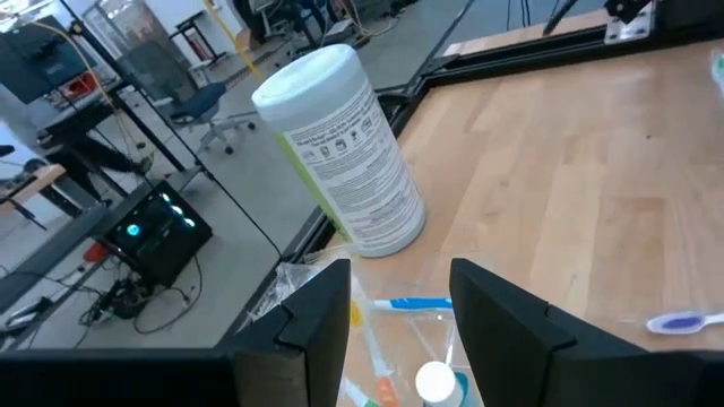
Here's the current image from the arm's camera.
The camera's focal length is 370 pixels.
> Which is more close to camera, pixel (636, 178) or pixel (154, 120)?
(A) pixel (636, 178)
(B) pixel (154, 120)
A
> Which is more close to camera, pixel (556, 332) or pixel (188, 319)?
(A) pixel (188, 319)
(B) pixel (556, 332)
B
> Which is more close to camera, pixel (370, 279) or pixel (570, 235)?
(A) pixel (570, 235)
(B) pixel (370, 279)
A
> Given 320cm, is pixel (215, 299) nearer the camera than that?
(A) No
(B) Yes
B
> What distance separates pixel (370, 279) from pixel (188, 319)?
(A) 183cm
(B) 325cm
A
